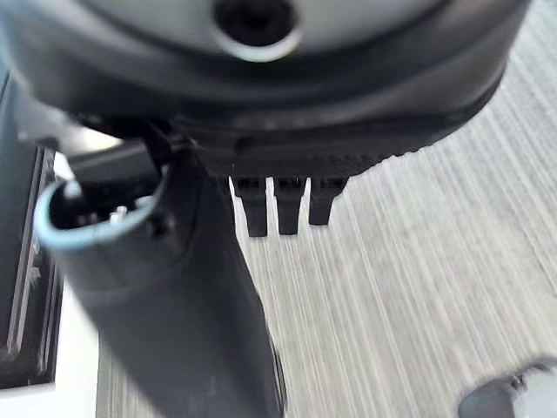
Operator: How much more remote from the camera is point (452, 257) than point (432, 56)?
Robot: about 463 mm
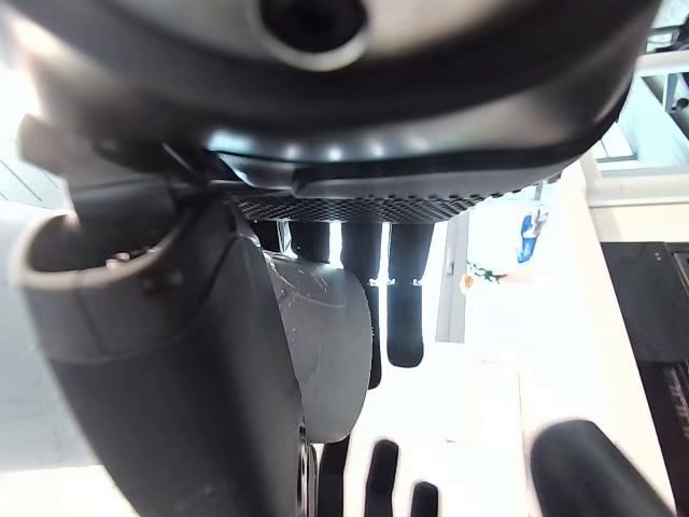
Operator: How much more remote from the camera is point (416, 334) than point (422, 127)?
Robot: about 94 mm
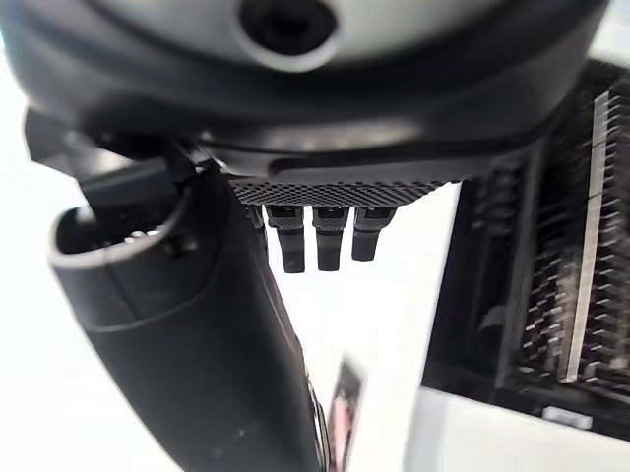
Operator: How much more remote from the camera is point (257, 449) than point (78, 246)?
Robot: about 21 mm
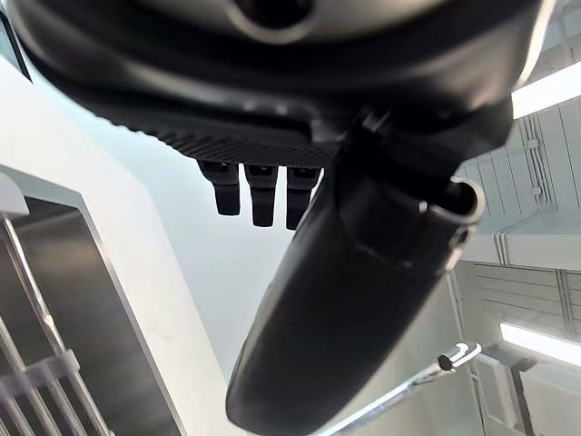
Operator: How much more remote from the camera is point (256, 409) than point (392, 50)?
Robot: about 48 mm
